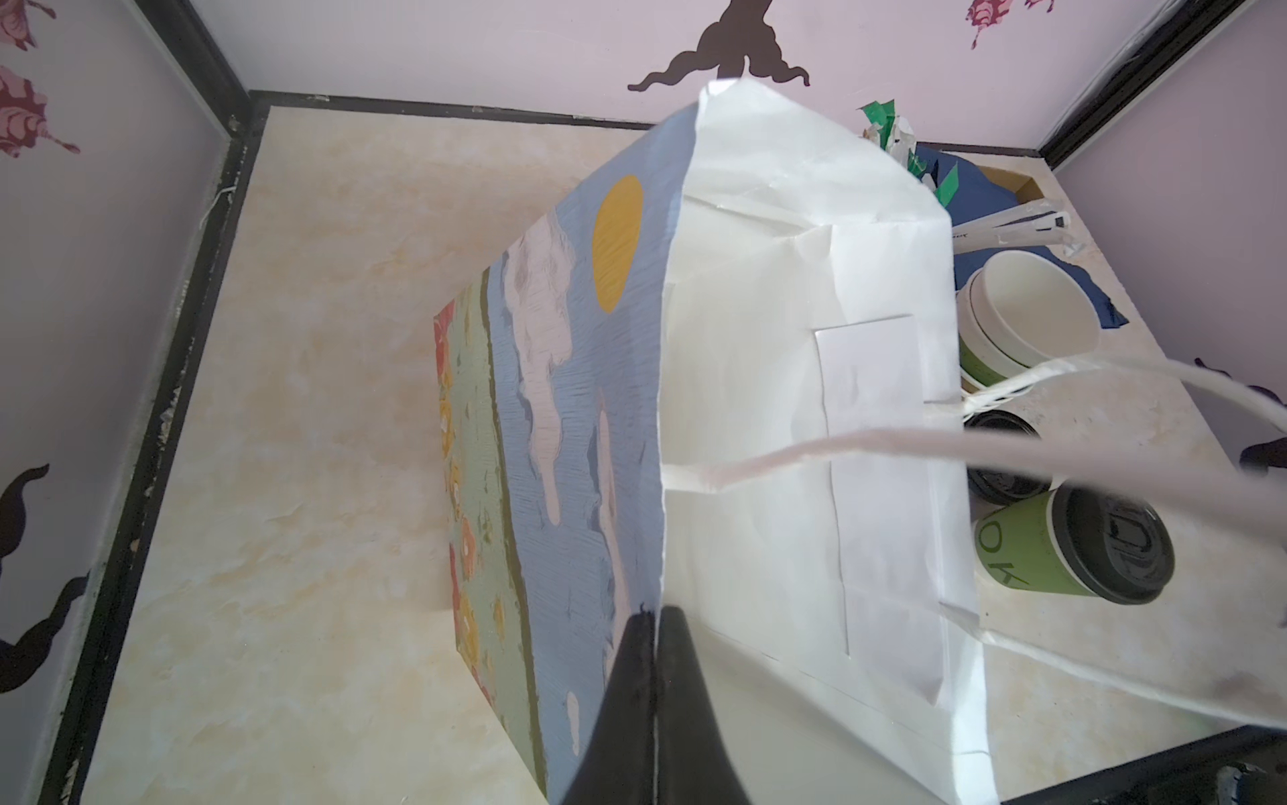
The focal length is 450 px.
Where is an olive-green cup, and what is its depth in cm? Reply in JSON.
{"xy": [1074, 541], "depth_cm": 33.9}
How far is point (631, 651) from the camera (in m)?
0.080
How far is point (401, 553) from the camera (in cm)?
35.5
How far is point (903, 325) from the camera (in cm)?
17.4
